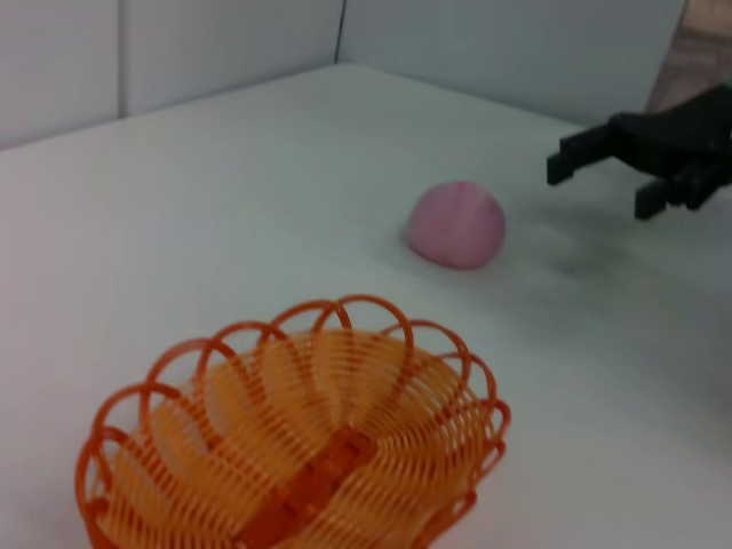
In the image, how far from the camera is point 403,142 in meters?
0.622

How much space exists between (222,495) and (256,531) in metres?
0.018

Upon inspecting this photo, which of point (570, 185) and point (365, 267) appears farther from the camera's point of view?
point (570, 185)

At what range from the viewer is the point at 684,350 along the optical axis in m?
0.391

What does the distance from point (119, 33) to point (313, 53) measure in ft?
0.966

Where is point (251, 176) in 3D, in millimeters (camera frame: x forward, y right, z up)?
(506, -78, 73)

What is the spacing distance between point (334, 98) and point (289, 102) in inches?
2.17

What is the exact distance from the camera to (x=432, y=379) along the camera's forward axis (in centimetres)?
29.5

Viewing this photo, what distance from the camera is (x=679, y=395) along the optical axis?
0.354 meters

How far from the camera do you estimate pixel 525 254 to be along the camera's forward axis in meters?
0.465

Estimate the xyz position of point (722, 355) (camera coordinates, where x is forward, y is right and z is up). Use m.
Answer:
(0.393, 0.203, -0.044)

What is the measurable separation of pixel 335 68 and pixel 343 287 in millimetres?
486

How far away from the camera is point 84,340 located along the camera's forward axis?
32.1cm

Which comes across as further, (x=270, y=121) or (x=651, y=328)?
(x=270, y=121)

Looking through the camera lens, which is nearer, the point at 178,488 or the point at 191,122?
the point at 178,488

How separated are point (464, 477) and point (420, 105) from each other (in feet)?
1.771

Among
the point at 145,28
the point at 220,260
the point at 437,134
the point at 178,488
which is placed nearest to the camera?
the point at 178,488

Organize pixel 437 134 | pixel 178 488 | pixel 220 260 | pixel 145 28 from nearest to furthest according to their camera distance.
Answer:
pixel 178 488 → pixel 220 260 → pixel 145 28 → pixel 437 134

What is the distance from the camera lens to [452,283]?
416 millimetres

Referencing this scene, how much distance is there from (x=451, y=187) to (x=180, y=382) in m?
0.209

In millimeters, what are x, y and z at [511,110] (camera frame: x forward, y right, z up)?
(766, 168, 183)

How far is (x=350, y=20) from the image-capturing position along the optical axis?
823mm

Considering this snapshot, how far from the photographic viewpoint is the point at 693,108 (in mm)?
460
